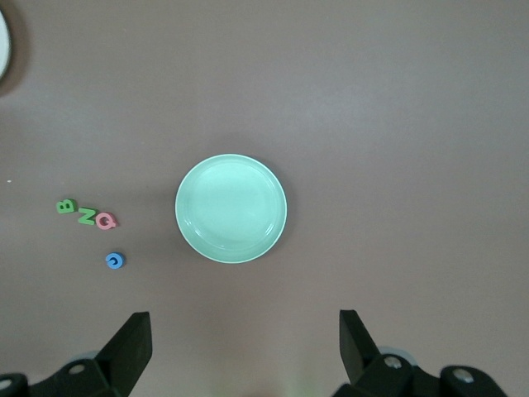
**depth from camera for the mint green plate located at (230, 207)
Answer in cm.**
I'd estimate 58.9 cm.

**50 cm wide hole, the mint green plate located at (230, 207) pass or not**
yes

